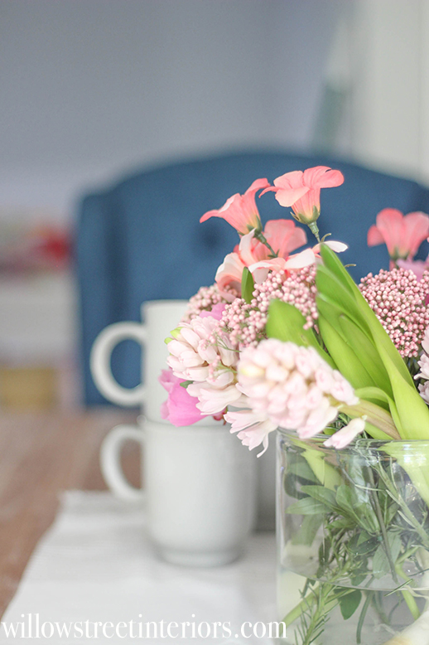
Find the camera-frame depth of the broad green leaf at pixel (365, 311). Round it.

Somewhere near 34 centimeters.

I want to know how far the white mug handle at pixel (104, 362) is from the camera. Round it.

59 centimeters from the camera.

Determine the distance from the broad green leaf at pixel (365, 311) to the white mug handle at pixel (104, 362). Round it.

Around 29 centimeters, point to point.

